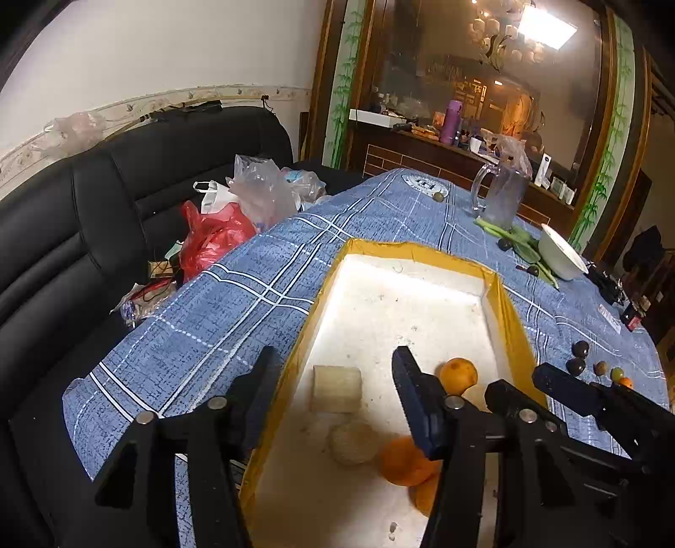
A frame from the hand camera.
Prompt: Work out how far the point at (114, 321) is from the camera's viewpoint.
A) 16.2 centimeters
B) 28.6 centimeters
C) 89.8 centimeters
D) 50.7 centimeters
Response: D)

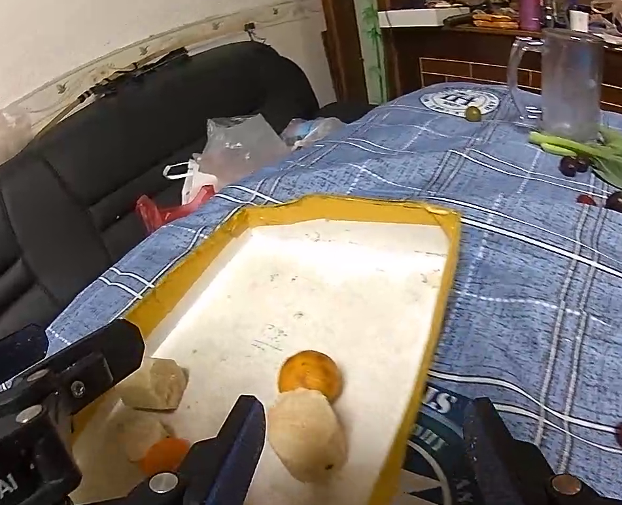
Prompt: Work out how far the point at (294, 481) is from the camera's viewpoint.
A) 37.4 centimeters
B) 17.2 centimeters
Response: B)

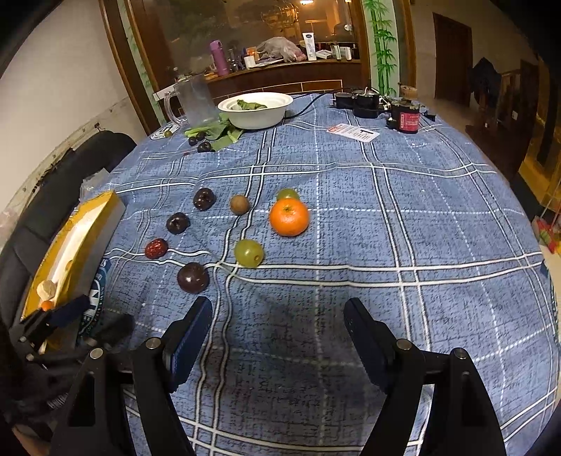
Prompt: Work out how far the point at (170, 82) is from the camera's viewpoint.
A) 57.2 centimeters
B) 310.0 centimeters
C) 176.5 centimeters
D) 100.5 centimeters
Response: D)

